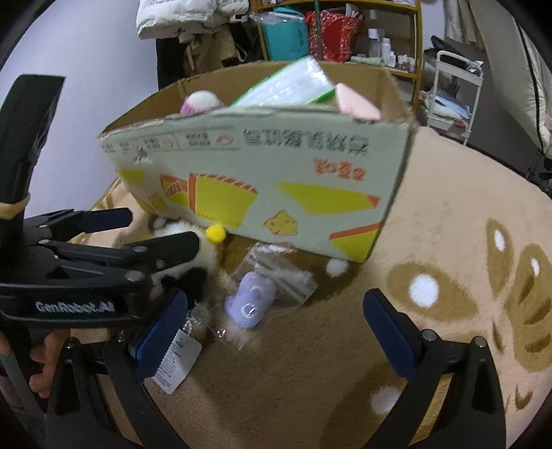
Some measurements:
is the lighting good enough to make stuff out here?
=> Yes, the scene is bright enough to make out the main objects clearly.
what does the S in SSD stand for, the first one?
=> Solid
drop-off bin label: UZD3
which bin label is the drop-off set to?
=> UZD3
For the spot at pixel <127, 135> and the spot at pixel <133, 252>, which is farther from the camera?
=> The spot at pixel <127, 135>.
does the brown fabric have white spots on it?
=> Yes, it does
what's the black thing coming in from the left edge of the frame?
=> Part of the gripper
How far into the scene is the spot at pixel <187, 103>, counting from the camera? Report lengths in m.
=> 0.108 m.
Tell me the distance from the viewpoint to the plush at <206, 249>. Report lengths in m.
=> 0.147 m.
